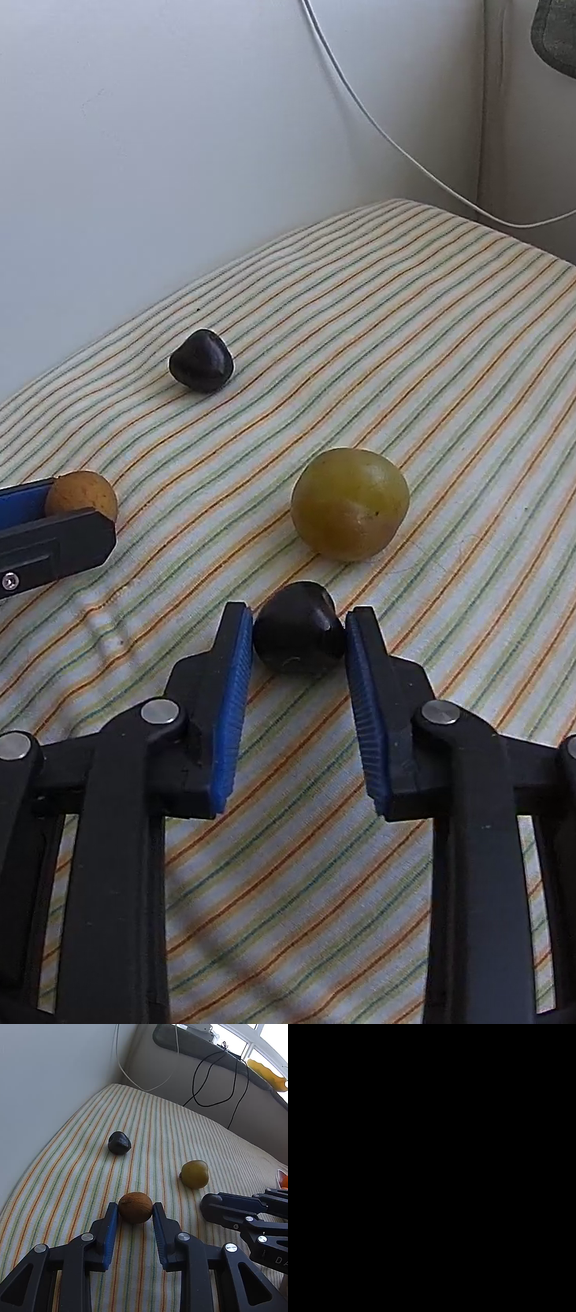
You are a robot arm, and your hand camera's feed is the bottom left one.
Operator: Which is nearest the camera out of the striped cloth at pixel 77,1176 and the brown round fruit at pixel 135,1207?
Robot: It looks like the brown round fruit is nearer.
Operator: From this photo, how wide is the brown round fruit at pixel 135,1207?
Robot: About 26 mm.
